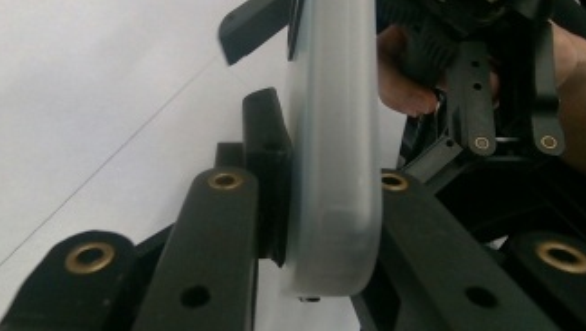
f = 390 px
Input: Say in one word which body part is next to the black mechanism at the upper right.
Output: Hand
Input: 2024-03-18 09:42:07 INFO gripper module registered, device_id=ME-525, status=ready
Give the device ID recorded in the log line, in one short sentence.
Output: The device ID is ME-525.
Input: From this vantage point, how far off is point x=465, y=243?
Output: About 0.07 m.
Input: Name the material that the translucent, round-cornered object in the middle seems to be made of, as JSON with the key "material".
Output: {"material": "plastic"}
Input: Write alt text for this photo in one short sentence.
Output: A translucent, round-cornered object stands between the black jaws of a gripper, with a pale surface on the left.
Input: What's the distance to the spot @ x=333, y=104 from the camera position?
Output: About 0.07 m.
